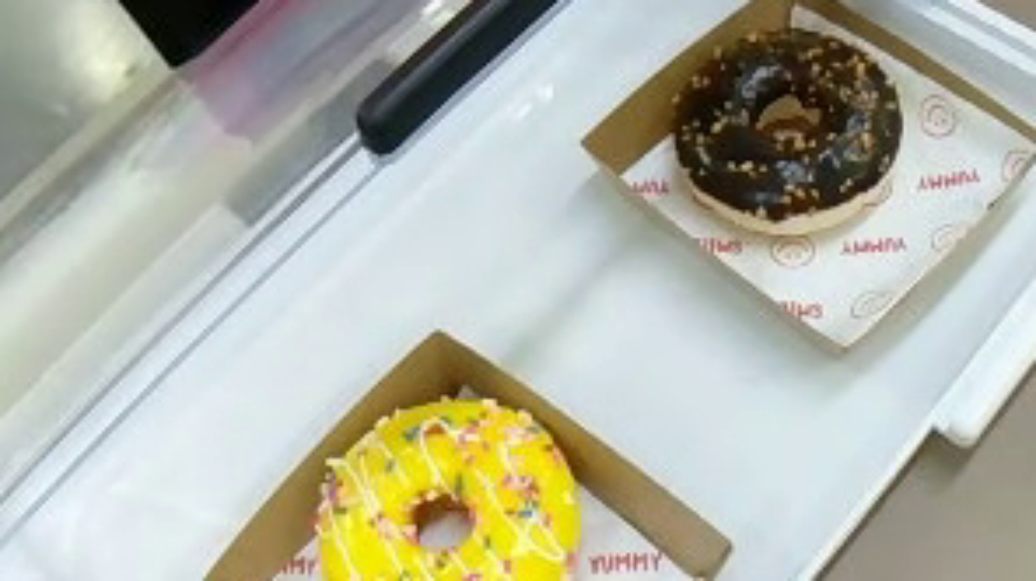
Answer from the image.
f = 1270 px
* **camera-to-dark chocolate donut at (782, 173) distance:** 489 mm
* **the yellow donut at (439, 460) depth:** 436 mm
* **required jaw opening for the dark chocolate donut at (782, 173):** 93 mm
